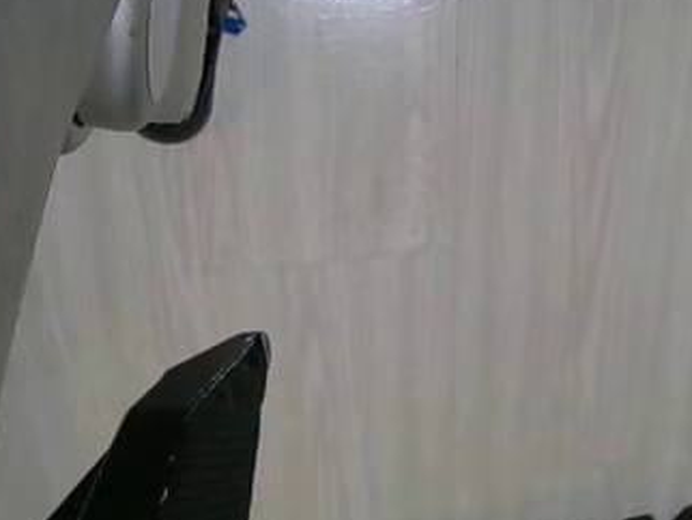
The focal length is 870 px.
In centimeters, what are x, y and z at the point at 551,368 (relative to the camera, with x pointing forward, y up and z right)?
(69.8, -8.9, 16.7)

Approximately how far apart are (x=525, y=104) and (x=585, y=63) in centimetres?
5.1

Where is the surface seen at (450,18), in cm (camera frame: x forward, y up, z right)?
(58.1, 16.2, 7.0)

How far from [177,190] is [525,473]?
37.4 cm

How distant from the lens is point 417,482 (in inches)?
28.65

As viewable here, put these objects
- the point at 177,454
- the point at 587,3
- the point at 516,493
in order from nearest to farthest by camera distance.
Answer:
the point at 177,454 → the point at 587,3 → the point at 516,493

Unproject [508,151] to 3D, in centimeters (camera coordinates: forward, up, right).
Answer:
(62.2, 7.8, 11.8)

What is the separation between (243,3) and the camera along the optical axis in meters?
0.57

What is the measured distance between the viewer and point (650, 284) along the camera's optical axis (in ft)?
2.22

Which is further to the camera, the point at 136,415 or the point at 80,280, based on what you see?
the point at 80,280

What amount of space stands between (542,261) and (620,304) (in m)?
0.08

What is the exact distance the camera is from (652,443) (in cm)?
73.8

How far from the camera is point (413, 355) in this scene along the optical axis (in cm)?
68.1

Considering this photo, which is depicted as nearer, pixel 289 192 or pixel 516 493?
pixel 289 192

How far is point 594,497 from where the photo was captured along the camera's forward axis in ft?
2.48

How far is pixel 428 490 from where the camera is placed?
0.73 m

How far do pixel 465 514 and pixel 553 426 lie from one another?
0.360 ft

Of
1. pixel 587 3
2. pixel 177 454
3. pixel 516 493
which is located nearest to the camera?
pixel 177 454

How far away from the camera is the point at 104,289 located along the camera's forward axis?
0.64 m

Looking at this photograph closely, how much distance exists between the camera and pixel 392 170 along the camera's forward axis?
62.1 cm

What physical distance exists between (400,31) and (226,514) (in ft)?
1.72

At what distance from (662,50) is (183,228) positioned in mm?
361

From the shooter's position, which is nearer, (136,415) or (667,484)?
(136,415)
